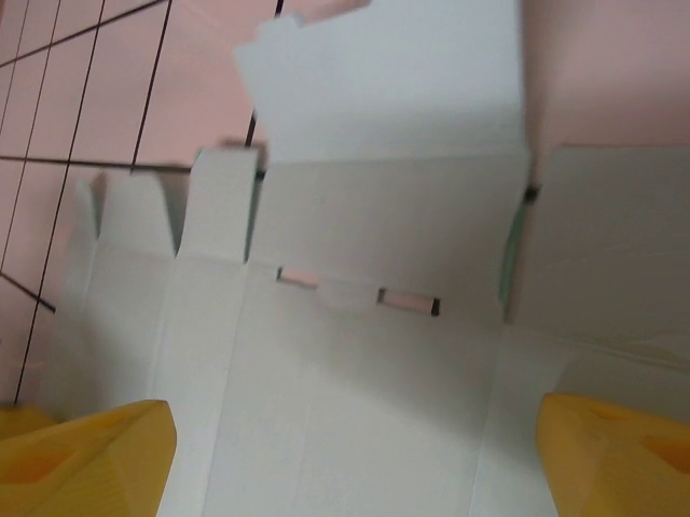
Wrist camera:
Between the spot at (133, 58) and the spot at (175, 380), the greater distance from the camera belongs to the spot at (133, 58).
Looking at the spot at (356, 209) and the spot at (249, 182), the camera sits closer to the spot at (356, 209).
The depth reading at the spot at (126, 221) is 9 inches.
